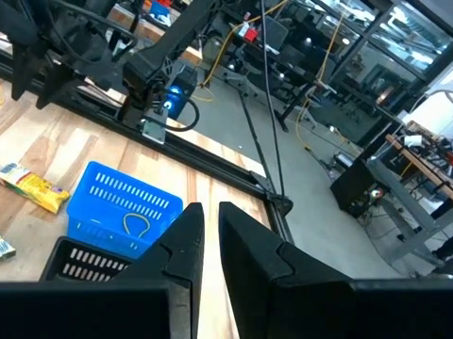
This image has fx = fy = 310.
Would someone who claims the yellow crayon packet at (14, 177) lies right of the image centre be mistaken?
Options: yes | no
=> yes
Would the yellow crayon packet at (14, 177) sit on the right once the photo is rotated through 180 degrees?
Options: yes | no
=> yes
